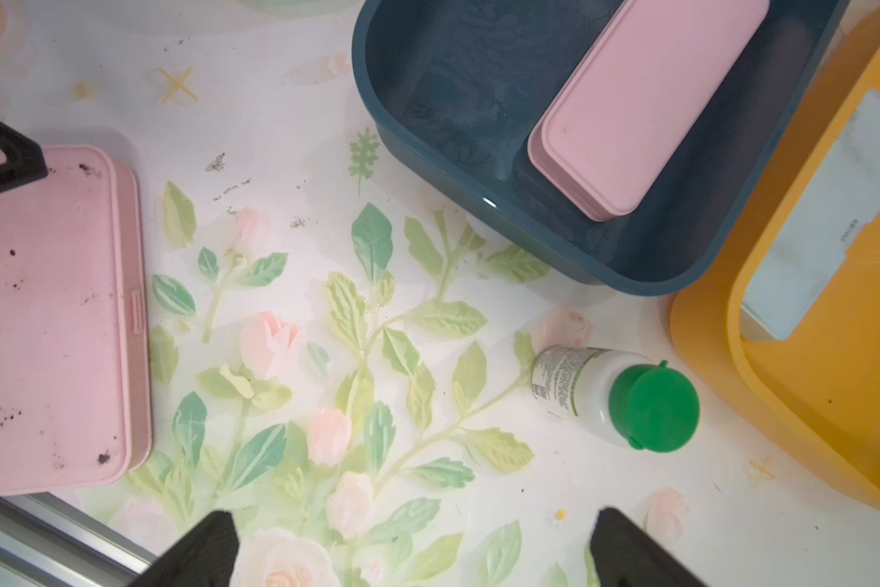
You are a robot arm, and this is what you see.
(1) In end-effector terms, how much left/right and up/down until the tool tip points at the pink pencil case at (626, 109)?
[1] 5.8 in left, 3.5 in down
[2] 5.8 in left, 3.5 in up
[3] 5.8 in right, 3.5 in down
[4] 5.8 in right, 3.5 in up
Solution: [4]
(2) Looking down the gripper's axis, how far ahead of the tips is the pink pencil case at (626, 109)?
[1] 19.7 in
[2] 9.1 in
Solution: [2]
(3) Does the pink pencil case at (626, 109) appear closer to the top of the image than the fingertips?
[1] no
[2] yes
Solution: [2]
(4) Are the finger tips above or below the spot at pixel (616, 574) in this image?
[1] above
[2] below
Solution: [1]
